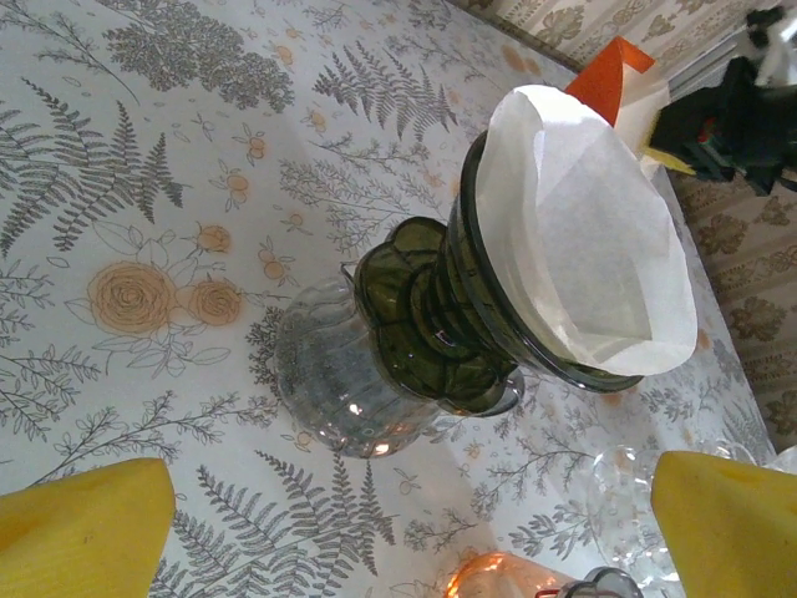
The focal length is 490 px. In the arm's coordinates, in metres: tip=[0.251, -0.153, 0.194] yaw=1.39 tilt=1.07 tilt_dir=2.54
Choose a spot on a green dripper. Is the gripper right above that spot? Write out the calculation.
Green dripper: pixel (486, 313)
Where the gripper would land: (185, 521)
Offset right in the image ≈ 0.045 m
Offset up in the image ≈ 0.055 m
Image right, in the arm's axes = (cos(yaw), sin(yaw)) = (cos(1.39), sin(1.39)) = (0.180, 0.984)
Image up, in the arm's axes = (-sin(yaw), cos(yaw)) = (-0.984, 0.180)
Move = offset right · image right + offset up · image up = 0.045 · (0.180, 0.984) + 0.055 · (-0.984, 0.180) = (-0.046, 0.054) m
Goal = tip + move = (0.251, -0.153) + (-0.046, 0.054) = (0.205, -0.099) m
Distance to move = √((-0.046)² + 0.054²) = 0.071 m
Lined up (within 0.02 m)? 0.071 ≥ 0.02, so no
